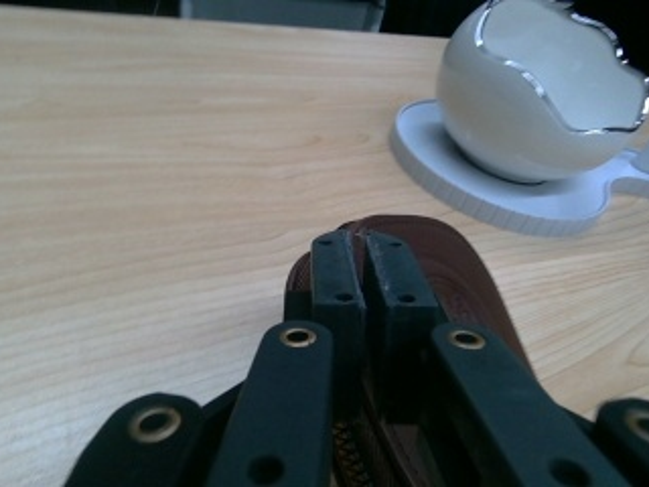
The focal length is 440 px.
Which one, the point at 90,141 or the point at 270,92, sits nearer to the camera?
the point at 90,141

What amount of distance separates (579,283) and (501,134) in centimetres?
10.1

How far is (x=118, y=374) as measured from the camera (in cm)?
16.3

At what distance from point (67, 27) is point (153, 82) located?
116mm

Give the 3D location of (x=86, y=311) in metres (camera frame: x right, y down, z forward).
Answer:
(-0.099, 0.028, 0.178)

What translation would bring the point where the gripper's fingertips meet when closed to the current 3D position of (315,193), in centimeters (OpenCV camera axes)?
(-1.2, -3.8, 16.0)

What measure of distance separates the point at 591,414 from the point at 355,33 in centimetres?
48.3

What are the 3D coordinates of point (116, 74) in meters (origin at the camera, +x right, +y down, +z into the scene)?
(-0.158, -0.129, 0.328)

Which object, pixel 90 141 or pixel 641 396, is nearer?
pixel 641 396

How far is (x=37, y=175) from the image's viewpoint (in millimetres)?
229

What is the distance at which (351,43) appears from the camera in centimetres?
50.8

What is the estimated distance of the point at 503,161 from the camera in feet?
0.96

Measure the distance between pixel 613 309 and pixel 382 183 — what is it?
156 mm

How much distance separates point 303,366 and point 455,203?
0.25 meters

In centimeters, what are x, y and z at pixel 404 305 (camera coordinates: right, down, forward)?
(1.4, 1.1, 7.8)

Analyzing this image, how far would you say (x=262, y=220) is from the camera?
245mm

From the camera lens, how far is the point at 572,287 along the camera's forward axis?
0.861ft

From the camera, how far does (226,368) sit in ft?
0.57

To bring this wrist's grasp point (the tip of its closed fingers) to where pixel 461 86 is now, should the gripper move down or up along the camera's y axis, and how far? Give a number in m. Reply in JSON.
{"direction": "up", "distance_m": 0.107}

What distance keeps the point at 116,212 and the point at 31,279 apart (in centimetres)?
5.4

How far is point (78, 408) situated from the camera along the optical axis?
0.15 m

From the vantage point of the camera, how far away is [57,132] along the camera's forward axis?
10.22 inches

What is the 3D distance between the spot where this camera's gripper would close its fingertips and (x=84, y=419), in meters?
0.11

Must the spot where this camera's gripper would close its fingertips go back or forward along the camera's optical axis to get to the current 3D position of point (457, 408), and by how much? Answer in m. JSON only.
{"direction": "back", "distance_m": 0.052}

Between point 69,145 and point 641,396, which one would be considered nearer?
point 641,396

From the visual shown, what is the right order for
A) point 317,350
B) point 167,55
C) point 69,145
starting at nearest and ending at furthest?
point 317,350 < point 69,145 < point 167,55

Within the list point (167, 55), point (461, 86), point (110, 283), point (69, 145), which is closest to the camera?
point (110, 283)
